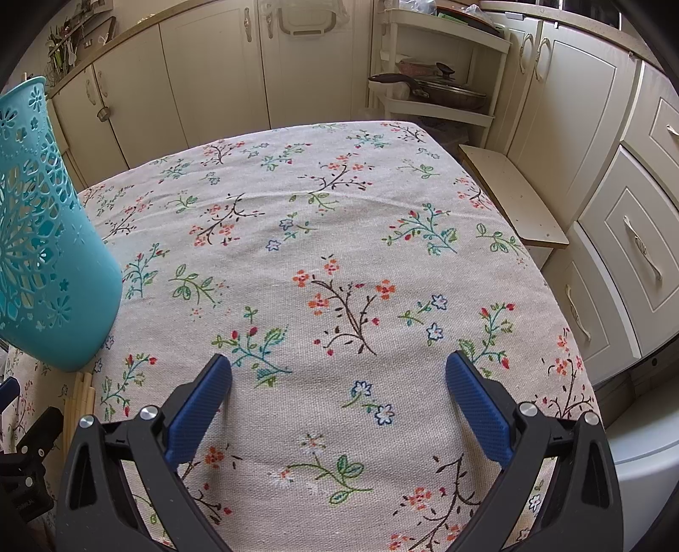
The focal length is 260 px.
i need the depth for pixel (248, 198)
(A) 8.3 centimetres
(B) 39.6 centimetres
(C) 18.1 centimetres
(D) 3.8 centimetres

C

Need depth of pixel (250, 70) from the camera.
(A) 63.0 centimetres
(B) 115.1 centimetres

A

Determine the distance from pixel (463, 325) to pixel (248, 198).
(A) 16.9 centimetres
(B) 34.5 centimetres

A

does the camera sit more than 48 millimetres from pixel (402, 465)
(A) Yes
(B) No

A

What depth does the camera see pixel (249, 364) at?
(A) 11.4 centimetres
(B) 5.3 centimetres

A

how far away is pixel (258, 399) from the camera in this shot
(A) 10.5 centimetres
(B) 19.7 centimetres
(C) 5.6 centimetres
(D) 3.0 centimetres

A

